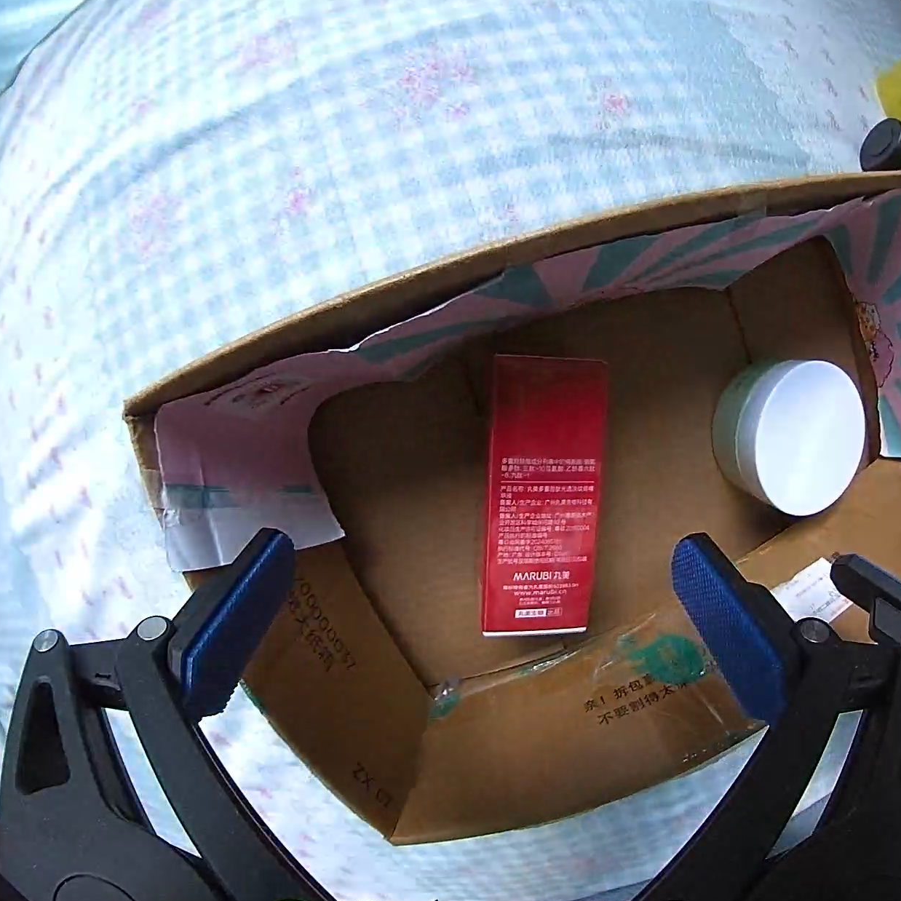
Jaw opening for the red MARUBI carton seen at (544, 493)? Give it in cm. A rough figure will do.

4

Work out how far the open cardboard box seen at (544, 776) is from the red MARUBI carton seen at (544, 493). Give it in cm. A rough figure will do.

11

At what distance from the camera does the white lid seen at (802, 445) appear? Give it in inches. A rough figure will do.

6

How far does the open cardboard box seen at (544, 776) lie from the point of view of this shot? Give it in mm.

118

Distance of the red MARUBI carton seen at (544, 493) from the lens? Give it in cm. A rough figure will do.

15

